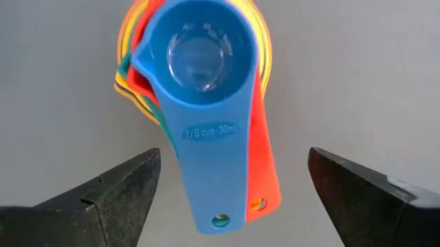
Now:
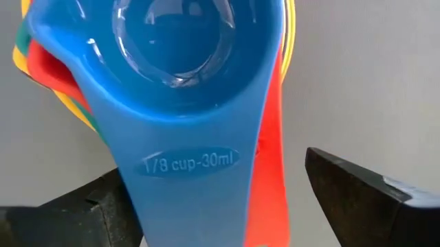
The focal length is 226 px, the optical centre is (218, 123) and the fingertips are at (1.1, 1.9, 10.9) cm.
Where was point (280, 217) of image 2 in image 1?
[270, 177]
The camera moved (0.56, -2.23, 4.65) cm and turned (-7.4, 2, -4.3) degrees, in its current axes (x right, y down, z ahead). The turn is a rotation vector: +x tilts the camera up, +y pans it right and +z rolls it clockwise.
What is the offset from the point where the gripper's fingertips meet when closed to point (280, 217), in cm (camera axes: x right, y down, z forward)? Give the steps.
Match in image 1: (270, 177)
Lens distortion: small
Without the rotation = (270, 177) rotated by (7.4, -2, 4.3) degrees = (258, 150)
Parallax in y = 150 − 217 = -67 px
Pixels from centre = 150 − 123 = 27 px
Depth = (focal length × move down − pixels from centre × move ahead) ÷ parallax = (226 × (-2.23) − 27 × 4.65) ÷ (-67) = (-503.98 − 125.55) ÷ (-67) = -629.53 ÷ (-67) = 9.4 cm
Right of the camera = (x − centre x) × depth ÷ focal length = (280 − 218) × 9.4 ÷ 226 = 2.6 cm
Down from the camera = (y − centre y) × depth ÷ focal length = (217 − 123) × 9.4 ÷ 226 = 3.9 cm
Offset = (right, down, depth) − fingertips = (2.6, 3.9, 9.4) − (1.1, 1.9, 10.9) = (1.5, 2.0, -1.5) cm
Between the fingers? maybe
